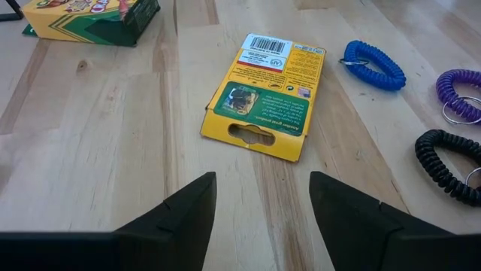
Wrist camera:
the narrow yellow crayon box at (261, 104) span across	69 millimetres
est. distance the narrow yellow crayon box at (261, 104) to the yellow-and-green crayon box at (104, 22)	156 millimetres
